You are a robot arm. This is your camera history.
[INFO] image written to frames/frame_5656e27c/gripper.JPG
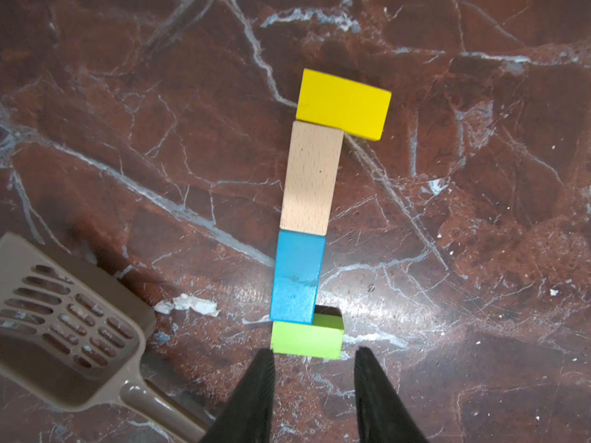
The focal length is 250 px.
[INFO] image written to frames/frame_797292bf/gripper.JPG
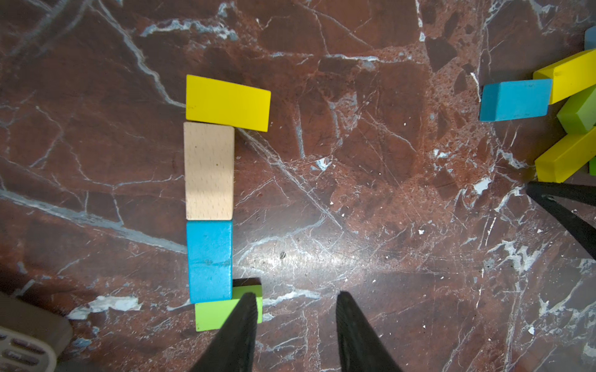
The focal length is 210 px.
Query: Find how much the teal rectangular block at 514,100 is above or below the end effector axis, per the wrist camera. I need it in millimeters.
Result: Target offset 68 mm up.
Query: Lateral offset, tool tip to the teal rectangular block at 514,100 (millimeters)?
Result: 188 mm right, more or less.
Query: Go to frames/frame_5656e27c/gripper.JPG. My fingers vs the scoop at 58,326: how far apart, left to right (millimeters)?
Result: 184 mm left, more or less.
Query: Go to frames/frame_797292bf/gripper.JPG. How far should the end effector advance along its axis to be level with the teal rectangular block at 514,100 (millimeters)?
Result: Looks like 129 mm.
